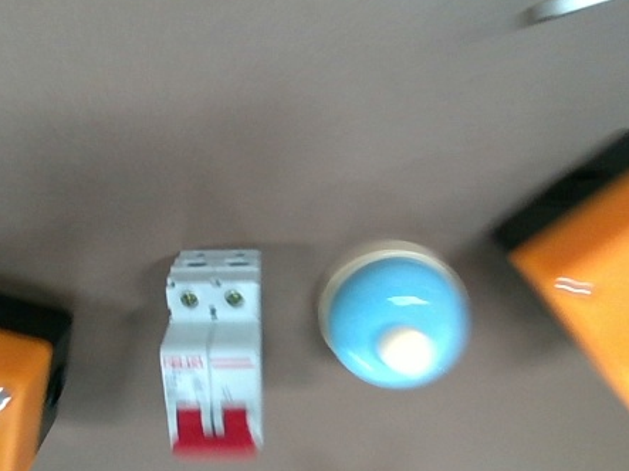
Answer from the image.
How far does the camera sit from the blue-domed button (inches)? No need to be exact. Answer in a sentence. The z-distance from the camera to the blue-domed button is 9 in.
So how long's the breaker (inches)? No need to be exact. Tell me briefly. The estimated length of the breaker is 3 in.
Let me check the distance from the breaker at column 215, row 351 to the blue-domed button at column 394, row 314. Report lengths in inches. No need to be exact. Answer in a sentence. The breaker and the blue-domed button sit about 3 in from each other.
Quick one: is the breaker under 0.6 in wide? No
